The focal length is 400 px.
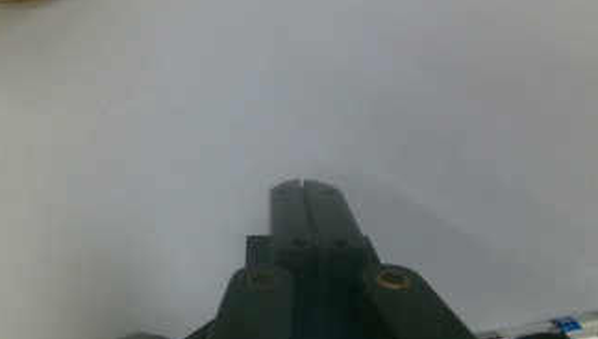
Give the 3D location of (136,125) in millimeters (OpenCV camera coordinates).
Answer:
(-62, -17, 149)

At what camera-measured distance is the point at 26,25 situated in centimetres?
17.7

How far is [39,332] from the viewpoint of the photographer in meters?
0.118

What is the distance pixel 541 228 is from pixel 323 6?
114mm

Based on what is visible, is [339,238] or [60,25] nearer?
[339,238]

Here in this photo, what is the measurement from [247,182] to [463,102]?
80 mm

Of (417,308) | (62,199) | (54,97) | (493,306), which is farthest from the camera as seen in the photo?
(54,97)

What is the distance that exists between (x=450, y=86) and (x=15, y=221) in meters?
0.162

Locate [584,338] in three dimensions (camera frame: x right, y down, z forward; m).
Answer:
(0.070, 0.042, 0.103)

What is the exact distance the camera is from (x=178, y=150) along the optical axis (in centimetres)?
14.3

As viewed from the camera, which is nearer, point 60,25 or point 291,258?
point 291,258

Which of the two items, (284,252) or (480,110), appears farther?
(480,110)

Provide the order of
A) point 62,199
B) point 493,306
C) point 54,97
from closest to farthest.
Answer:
point 493,306
point 62,199
point 54,97

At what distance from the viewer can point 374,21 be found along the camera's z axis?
164 millimetres

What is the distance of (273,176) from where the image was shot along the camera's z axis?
0.137 m

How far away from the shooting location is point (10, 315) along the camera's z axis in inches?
4.74

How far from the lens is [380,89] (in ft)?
0.490

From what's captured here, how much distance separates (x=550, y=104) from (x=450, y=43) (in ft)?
0.131

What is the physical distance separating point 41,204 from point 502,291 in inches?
6.04

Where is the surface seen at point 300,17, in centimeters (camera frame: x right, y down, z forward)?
(0.0, -6.2, 16.7)

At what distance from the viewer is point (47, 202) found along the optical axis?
0.451 ft

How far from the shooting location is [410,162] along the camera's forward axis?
0.446 feet
